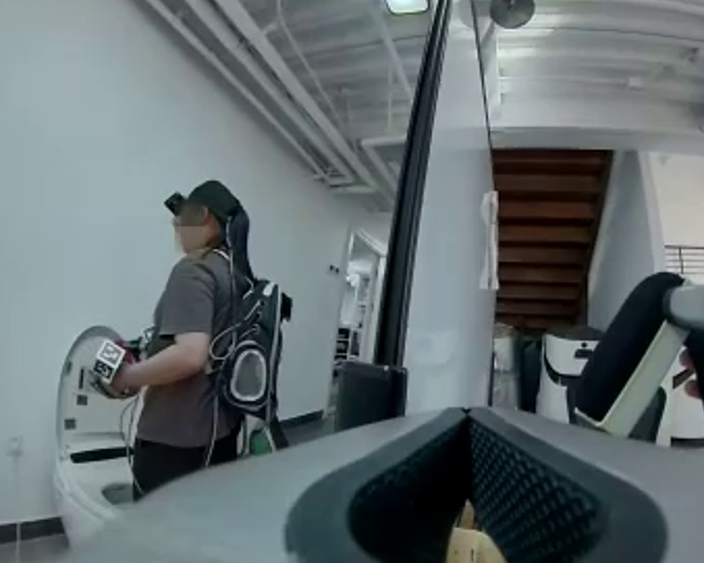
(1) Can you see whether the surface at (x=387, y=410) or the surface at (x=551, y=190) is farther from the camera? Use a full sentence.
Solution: Between the surface at (x=387, y=410) and the surface at (x=551, y=190), the one lying at greater depth is the surface at (x=551, y=190).
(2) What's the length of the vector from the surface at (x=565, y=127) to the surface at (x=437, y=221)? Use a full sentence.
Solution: distance from the surface at (x=565, y=127) to the surface at (x=437, y=221) is roughly 2.07 m
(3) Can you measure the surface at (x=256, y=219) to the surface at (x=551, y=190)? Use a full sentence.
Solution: Between the surface at (x=256, y=219) and the surface at (x=551, y=190), the distance is 2.35 m.
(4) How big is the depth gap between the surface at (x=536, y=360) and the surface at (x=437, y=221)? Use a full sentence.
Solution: Measured from the camera, the surface at (x=536, y=360) sits behind the surface at (x=437, y=221) by 2.19 m.
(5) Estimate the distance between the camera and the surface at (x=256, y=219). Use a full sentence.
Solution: In this image, the depth of the surface at (x=256, y=219) is roughly 2.37 m.
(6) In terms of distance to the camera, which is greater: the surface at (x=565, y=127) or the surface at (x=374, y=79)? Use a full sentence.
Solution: Between the surface at (x=565, y=127) and the surface at (x=374, y=79), the more distant from the lens is the surface at (x=374, y=79).
